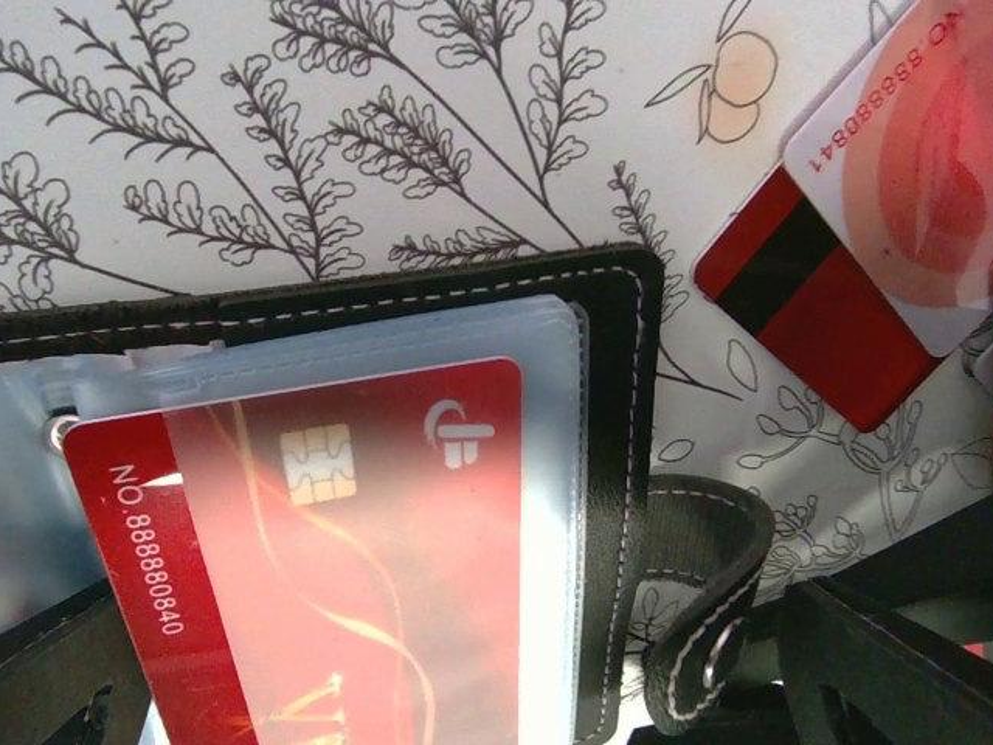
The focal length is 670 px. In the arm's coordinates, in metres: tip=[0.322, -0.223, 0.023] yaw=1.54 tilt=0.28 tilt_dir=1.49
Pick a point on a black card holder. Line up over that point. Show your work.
Black card holder: pixel (604, 280)
Where the gripper would land: (466, 598)
Offset right in the picture ≈ 0.023 m
Offset up in the picture ≈ 0.044 m
Picture right, in the arm's axes = (cos(yaw), sin(yaw)) = (cos(1.54), sin(1.54)) = (0.031, 1.000)
Picture up, in the arm's axes = (-sin(yaw), cos(yaw)) = (-1.000, 0.031)
Move = offset right × picture right + offset up × picture up = 0.023 × (0.031, 1.000) + 0.044 × (-1.000, 0.031) = (-0.043, 0.024) m
Goal = tip + move = (0.322, -0.223) + (-0.043, 0.024) = (0.279, -0.199) m
Distance to move = √((-0.043)² + 0.024²) = 0.049 m
Lined up to begin with (within 0.02 m)? 0.049 ≥ 0.02, so no
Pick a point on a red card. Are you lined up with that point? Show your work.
Red card: pixel (303, 511)
Where the gripper would land: (466, 598)
Offset right in the picture ≈ -0.021 m
Offset up in the picture ≈ 0.021 m
Picture right, in the arm's axes = (cos(yaw), sin(yaw)) = (cos(1.54), sin(1.54)) = (0.031, 1.000)
Picture up, in the arm's axes = (-sin(yaw), cos(yaw)) = (-1.000, 0.031)
Move = offset right × picture right + offset up × picture up = -0.021 × (0.031, 1.000) + 0.021 × (-1.000, 0.031) = (-0.022, -0.020) m
Goal = tip + move = (0.322, -0.223) + (-0.022, -0.020) = (0.300, -0.243) m
Distance to move = √((-0.022)² + (-0.020)²) = 0.030 m
Lined up (within 0.02 m)? 0.030 ≥ 0.02, so no
